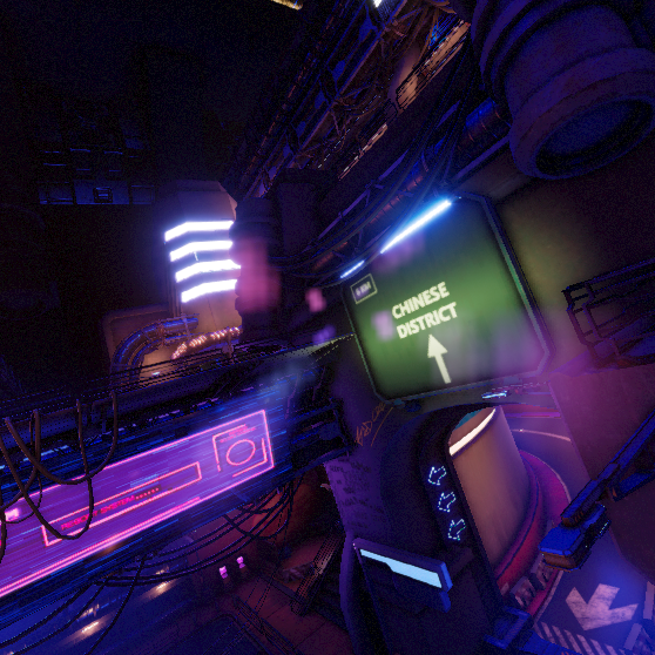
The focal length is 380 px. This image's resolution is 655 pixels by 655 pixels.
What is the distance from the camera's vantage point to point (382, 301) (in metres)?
14.7

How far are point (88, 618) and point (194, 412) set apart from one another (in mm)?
27825

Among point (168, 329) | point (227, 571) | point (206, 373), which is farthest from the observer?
point (168, 329)

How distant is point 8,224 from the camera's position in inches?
1795

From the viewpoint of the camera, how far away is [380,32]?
97.0 ft

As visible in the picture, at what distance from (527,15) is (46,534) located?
18.1 metres

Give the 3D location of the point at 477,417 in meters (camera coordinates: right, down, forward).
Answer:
(9.73, 5.77, 24.15)

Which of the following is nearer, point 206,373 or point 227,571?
point 206,373

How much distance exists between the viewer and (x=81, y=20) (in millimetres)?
51525

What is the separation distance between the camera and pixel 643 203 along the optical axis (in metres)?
8.05

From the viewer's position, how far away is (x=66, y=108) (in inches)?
2402

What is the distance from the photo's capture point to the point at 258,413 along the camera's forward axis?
16031mm

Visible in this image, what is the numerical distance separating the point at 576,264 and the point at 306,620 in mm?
27512

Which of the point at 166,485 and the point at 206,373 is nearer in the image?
the point at 206,373

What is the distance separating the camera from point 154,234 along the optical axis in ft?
153

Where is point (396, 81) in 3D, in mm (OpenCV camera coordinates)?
(5750, -20498, 30120)

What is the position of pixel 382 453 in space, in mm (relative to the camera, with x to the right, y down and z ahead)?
(2585, 5849, 17695)

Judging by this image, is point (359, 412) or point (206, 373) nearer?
point (206, 373)

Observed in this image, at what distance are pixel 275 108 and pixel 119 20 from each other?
3064 cm

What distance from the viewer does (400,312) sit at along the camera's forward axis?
551 inches

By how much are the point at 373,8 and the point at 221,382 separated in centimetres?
3441

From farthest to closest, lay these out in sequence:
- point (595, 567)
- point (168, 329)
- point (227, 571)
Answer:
point (168, 329) → point (227, 571) → point (595, 567)

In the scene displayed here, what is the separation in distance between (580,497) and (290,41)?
44.9 m
